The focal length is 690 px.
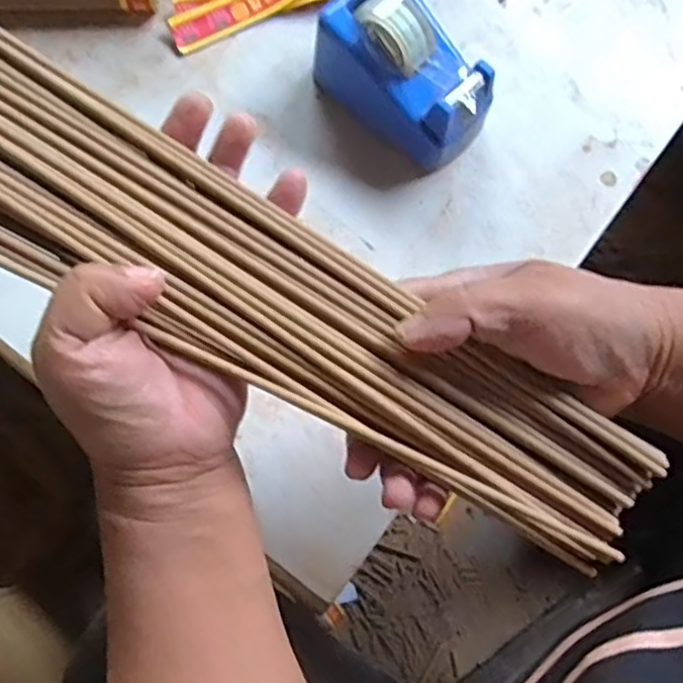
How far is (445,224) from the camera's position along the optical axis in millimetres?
402

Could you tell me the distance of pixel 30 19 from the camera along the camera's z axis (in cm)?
41.8

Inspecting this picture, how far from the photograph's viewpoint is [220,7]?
42.1 centimetres

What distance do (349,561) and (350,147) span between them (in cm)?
23.5

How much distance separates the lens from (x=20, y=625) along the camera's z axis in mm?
418

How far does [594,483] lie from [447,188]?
0.197 m

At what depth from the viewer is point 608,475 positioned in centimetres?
28.0

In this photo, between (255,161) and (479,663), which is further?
(479,663)

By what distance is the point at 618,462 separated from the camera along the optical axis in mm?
277

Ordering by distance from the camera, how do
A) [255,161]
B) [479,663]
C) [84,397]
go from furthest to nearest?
[479,663] > [255,161] > [84,397]

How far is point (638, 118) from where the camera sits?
42.6cm

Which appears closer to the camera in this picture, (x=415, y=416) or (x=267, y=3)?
(x=415, y=416)

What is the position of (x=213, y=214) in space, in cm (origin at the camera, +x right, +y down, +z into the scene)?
(-4.9, -4.8, 26.3)

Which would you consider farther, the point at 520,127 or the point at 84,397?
the point at 520,127

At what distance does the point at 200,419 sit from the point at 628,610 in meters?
0.173

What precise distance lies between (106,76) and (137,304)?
0.247 m

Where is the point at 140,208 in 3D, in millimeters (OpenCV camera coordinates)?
(-75, -49, 254)

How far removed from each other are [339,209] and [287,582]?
207mm

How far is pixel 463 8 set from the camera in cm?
43.7

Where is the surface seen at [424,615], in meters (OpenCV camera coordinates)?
(0.090, 0.299, 0.751)

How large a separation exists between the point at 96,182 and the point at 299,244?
79 mm

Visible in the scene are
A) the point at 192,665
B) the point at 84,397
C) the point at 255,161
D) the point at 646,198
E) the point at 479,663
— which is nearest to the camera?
the point at 84,397

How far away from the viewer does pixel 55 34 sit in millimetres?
422
